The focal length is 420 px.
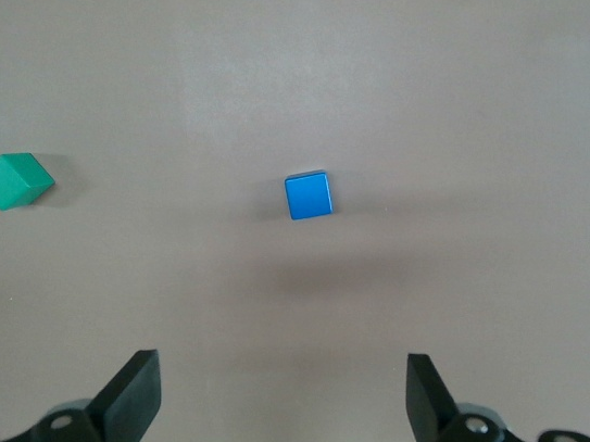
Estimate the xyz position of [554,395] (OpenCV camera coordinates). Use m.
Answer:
(0.370, 0.250, 0.584)

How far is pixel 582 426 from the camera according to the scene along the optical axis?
1.942 feet

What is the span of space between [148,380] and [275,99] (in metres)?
0.425

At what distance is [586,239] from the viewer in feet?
1.757

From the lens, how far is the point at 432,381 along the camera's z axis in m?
0.125

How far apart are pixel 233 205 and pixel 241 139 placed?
86 mm

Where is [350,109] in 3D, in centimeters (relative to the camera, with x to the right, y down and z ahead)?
(6.9, -13.9, 51.5)

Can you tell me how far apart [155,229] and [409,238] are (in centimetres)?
33.2

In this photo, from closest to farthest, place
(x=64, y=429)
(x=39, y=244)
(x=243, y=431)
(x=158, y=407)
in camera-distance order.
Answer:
(x=64, y=429), (x=158, y=407), (x=39, y=244), (x=243, y=431)

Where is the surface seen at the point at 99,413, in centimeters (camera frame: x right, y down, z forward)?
(-5.3, 5.2, 11.8)

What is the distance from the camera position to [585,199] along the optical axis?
0.525 metres

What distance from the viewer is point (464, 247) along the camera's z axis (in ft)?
1.789

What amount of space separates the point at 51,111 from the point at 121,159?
10.2 cm

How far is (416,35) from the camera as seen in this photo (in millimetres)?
493

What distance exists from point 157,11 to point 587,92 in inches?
21.12

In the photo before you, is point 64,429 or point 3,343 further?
point 3,343

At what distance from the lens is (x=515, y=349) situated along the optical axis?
57.2 cm

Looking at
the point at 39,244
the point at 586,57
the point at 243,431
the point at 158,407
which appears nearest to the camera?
the point at 158,407

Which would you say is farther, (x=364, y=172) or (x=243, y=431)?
(x=243, y=431)

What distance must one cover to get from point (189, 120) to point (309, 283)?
10.29 inches

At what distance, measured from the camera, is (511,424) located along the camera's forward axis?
0.596 m

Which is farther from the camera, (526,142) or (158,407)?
(526,142)

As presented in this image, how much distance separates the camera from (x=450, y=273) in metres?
0.554
